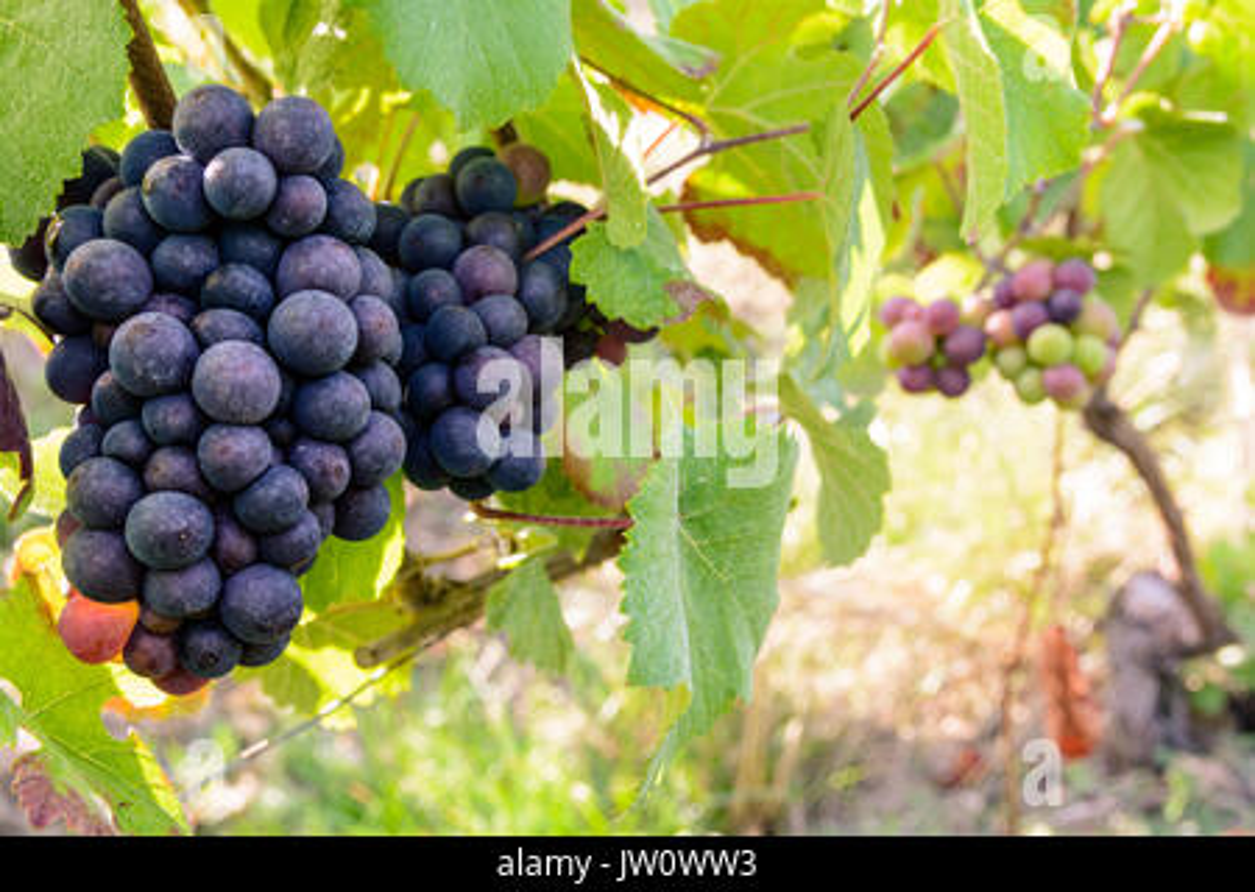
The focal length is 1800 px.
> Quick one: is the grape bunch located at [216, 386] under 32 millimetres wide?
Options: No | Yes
No
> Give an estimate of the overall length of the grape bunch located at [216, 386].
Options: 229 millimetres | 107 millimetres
107 millimetres
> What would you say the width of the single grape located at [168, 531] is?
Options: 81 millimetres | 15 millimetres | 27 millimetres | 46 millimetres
15 millimetres
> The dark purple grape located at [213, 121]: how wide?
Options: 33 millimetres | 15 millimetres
15 millimetres
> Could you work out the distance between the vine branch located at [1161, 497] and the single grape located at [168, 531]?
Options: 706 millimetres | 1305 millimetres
706 millimetres
